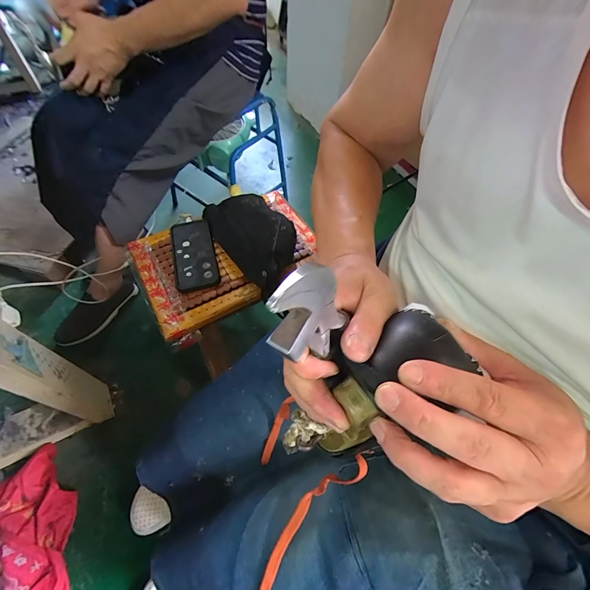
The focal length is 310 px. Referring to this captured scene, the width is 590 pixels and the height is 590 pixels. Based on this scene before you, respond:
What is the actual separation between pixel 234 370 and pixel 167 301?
21.7cm

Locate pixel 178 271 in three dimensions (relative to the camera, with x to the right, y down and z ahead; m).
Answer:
(-0.220, -0.044, 0.577)

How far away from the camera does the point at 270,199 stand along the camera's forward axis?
72.2 centimetres

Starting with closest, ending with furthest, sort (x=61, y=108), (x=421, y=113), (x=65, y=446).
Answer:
(x=421, y=113), (x=61, y=108), (x=65, y=446)

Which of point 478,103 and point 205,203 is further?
point 205,203

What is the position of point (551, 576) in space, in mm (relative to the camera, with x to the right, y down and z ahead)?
(209, 230, 251)

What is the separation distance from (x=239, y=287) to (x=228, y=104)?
1.954 feet

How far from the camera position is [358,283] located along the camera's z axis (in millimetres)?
217

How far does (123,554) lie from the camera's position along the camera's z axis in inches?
27.69

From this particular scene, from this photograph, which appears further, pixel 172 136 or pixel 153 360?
pixel 153 360

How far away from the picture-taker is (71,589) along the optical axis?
27.05 inches

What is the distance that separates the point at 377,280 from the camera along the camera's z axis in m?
0.222

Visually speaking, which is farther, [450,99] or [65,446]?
[65,446]

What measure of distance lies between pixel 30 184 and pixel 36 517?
1205mm

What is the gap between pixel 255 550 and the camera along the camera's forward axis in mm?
316

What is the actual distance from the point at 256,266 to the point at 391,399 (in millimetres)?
392

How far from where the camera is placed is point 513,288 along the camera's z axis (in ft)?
0.689

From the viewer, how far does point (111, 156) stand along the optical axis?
73.3 centimetres

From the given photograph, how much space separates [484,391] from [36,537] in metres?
1.018

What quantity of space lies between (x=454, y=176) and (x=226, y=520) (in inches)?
16.68

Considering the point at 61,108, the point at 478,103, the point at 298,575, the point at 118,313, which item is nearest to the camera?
the point at 478,103

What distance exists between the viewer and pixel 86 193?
2.505ft

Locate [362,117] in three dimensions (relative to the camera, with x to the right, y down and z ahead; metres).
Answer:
(0.071, -0.188, 0.324)
